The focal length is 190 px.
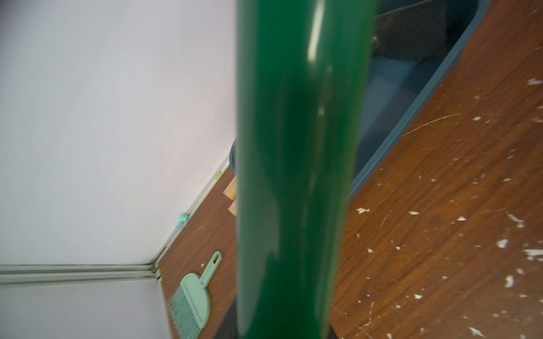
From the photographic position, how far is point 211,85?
15.23 inches

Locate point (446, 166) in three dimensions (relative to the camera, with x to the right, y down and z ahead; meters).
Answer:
(0.217, -0.022, 0.236)

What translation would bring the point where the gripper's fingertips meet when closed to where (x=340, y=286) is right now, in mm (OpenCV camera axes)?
(96, 83, 173)

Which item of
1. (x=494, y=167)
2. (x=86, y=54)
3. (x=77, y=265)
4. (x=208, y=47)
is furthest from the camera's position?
(x=77, y=265)

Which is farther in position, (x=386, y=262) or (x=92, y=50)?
(x=92, y=50)

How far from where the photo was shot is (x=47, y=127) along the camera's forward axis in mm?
296

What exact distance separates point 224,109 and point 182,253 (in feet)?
1.150

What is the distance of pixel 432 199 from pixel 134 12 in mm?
470

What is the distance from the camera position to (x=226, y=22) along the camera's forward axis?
0.338 metres

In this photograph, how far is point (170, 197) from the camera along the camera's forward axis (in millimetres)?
492

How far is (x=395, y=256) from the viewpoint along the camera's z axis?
24.1cm

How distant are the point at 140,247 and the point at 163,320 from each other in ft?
0.627

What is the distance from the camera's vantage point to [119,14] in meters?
0.269

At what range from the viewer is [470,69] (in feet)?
0.819

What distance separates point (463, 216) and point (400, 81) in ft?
0.658

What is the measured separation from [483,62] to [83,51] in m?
0.540

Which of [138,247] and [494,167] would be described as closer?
[494,167]

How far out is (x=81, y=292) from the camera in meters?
0.439

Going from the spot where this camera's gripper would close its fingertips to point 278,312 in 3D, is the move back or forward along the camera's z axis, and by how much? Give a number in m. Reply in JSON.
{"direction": "back", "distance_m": 0.038}

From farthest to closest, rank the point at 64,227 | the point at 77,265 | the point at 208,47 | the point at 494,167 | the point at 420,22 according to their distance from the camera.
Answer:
the point at 77,265 → the point at 64,227 → the point at 208,47 → the point at 420,22 → the point at 494,167

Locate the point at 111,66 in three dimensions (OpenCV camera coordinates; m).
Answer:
(-0.248, -0.172, 0.296)

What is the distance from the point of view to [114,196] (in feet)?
1.362

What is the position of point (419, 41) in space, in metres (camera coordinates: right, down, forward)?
(0.205, -0.187, 0.265)

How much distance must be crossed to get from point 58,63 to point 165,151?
18.8cm

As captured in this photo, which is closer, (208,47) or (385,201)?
(385,201)

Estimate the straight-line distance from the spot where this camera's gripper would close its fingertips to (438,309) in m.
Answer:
0.227

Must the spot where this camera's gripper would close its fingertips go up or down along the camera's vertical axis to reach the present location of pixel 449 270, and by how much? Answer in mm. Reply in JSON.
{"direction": "down", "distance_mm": 38}
